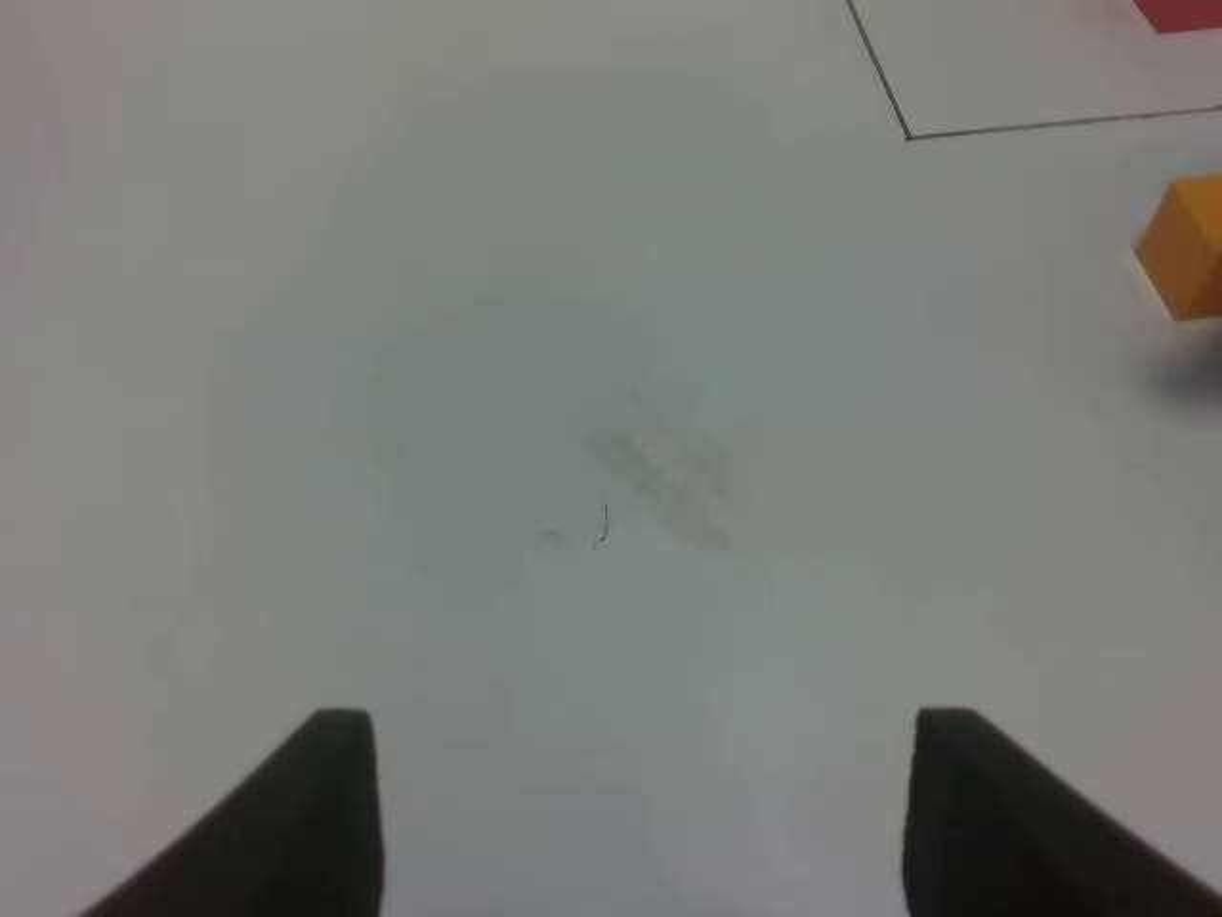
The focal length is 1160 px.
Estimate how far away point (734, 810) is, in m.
0.330
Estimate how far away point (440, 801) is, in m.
0.332
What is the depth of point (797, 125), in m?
0.493
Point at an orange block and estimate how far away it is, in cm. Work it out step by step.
Location: (1188, 243)
Edges: (1178, 180), (1178, 319)
Size in pixels = 319 - 180 = 139 px
True size: about 5.0 cm
Distance from the camera = focal length * true size / size in pixels = 1160 * 5.0 / 139 = 41.7 cm
